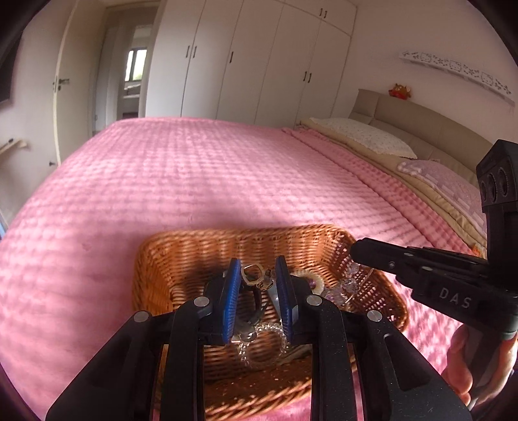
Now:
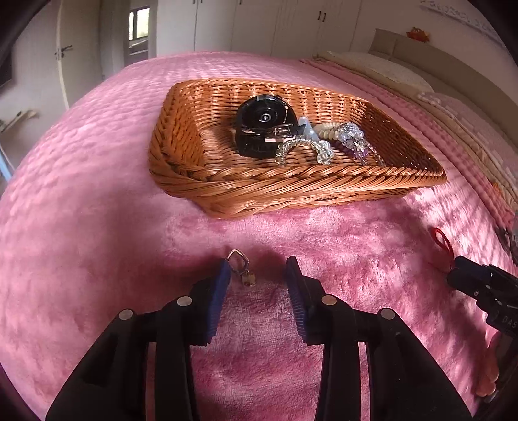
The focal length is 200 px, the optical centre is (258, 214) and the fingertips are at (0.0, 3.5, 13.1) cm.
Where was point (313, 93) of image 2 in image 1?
[286, 236]
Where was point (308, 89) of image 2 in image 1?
[280, 234]
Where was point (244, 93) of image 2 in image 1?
[214, 248]
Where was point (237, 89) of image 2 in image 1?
[206, 244]
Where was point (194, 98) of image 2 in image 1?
[163, 256]
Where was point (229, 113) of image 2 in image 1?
[199, 267]
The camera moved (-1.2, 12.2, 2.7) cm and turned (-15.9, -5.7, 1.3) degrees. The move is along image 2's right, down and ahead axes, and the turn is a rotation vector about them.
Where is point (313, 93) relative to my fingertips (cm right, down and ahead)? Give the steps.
Match in image 1: (286, 236)
Lens distortion: too large to triangulate
Depth by eye ≈ 23.1 cm
Right of the camera ≈ 7.6 cm
Down from the camera ≈ -16.7 cm
Offset = (right, down, depth) − fingertips = (7.6, -16.7, 23.1) − (0.0, 3.5, 13.1) = (7.6, -20.2, 10.0) cm
Between the fingers? no
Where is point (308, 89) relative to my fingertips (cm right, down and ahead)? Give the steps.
Match in image 1: (280, 234)
Lens distortion: too large to triangulate
Depth by eye ≈ 22.7 cm
Right of the camera ≈ 6.7 cm
Down from the camera ≈ -17.0 cm
Offset = (right, down, depth) − fingertips = (6.7, -17.0, 22.7) − (0.0, 3.5, 13.1) = (6.7, -20.5, 9.6) cm
Between the fingers? no
